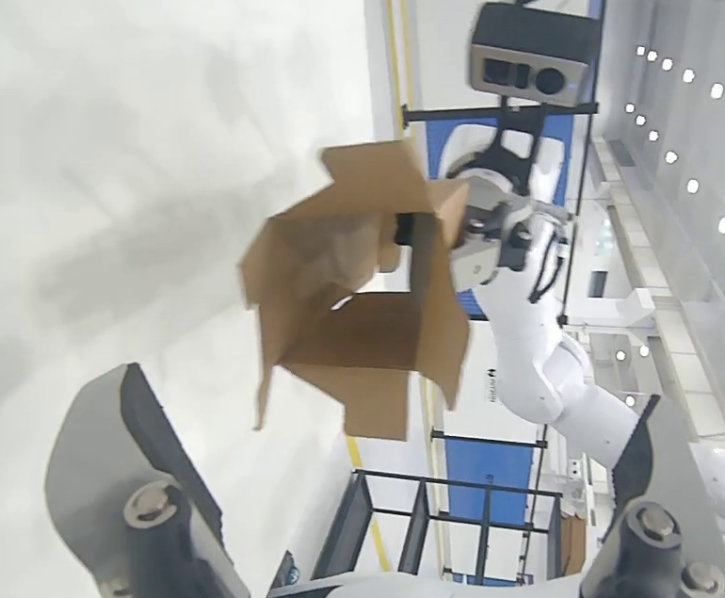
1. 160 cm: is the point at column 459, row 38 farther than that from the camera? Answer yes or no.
Yes.
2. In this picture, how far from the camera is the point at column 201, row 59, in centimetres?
32.5
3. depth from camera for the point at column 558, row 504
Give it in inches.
76.8
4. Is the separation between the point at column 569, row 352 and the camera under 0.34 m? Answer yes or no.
No.
